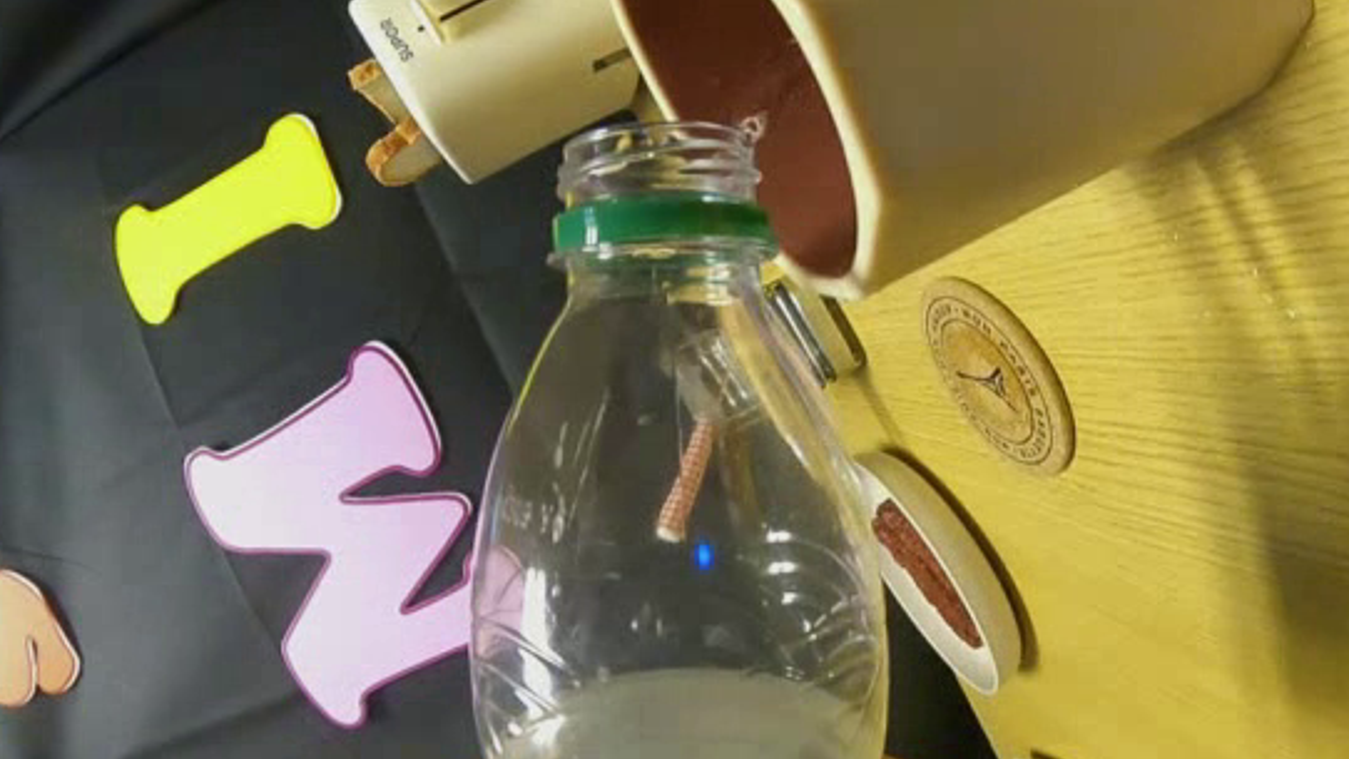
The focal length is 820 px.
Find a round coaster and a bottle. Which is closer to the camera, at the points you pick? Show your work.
Round coaster: at (1006, 389), depth ≈ 32.7 cm
Bottle: at (673, 576), depth ≈ 9.8 cm
Compare the depths: 9.8 < 32.7
Closer to the camera: bottle
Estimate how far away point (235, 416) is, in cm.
74.2
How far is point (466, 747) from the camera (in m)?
0.741
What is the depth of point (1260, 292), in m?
0.170
